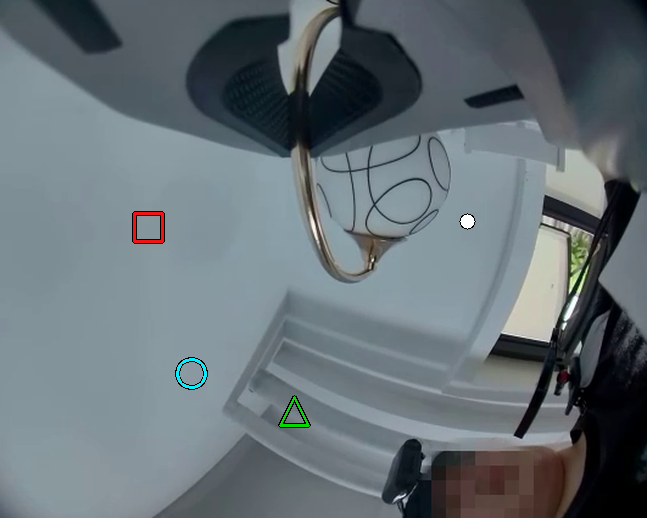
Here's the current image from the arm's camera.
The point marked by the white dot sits 62 cm from the camera.
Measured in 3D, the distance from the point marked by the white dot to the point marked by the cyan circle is 110 cm.
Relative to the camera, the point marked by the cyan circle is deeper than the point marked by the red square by 18 cm.
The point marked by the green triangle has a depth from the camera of 74 cm.
